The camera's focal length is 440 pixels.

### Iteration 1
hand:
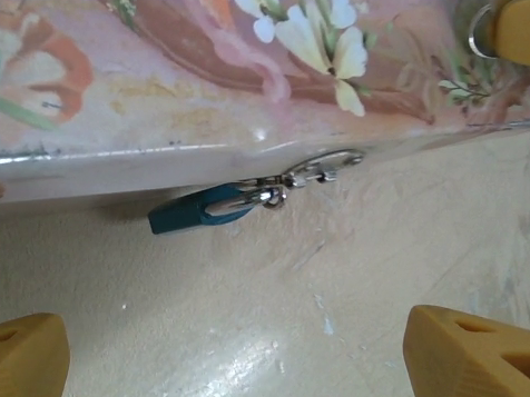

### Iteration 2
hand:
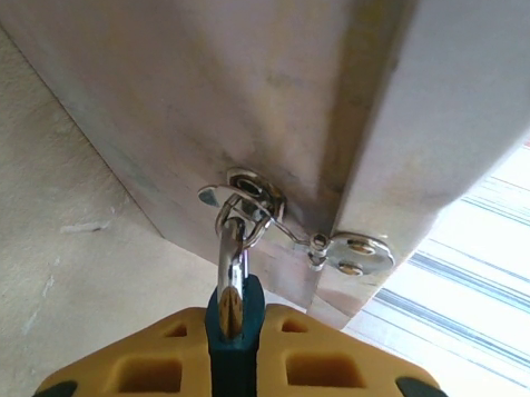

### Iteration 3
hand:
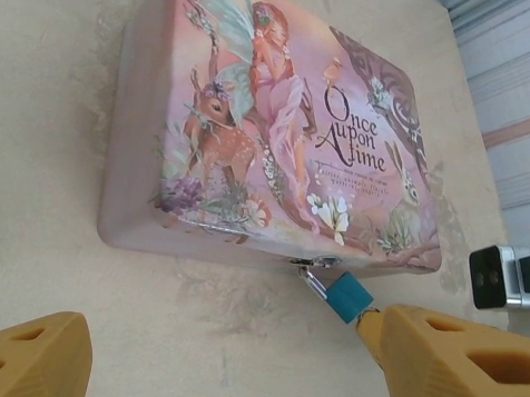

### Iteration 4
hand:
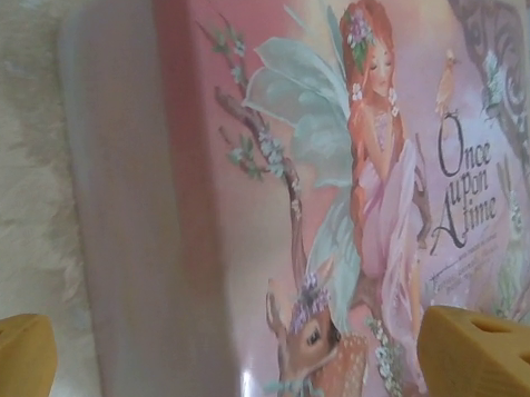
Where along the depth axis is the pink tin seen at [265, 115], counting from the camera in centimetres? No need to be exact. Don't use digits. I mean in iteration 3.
twenty-six centimetres
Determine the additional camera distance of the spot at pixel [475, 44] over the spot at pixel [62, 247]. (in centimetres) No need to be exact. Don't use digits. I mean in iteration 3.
fifty-five centimetres
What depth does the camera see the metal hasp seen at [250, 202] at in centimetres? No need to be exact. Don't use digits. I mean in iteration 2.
eight centimetres
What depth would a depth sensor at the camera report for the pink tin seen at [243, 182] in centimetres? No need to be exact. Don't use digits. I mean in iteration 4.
ten centimetres
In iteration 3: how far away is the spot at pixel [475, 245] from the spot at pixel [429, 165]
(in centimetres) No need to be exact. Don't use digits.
twelve centimetres
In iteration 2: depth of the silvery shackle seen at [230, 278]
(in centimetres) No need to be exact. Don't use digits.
eight centimetres
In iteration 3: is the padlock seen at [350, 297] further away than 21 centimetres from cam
yes
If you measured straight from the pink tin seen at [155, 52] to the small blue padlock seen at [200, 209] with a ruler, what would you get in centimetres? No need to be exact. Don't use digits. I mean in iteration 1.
six centimetres
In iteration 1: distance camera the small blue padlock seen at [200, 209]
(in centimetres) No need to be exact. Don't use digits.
twelve centimetres
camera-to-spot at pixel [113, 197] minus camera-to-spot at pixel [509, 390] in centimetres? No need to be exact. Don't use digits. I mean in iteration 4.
six centimetres
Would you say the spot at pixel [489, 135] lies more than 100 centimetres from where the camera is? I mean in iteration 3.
no
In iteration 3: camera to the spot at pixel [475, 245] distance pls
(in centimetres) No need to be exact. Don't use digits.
fifty-nine centimetres
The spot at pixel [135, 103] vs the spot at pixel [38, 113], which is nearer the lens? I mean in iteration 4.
the spot at pixel [135, 103]
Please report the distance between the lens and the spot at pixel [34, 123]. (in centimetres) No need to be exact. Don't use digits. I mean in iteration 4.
fifteen centimetres
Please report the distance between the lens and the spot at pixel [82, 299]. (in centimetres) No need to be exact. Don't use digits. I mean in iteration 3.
twenty-four centimetres
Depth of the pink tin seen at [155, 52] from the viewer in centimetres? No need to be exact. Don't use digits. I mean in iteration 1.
seven centimetres
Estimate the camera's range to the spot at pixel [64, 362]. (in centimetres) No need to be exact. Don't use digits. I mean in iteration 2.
sixteen centimetres
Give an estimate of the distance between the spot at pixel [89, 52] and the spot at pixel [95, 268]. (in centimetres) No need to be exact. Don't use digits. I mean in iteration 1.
nine centimetres
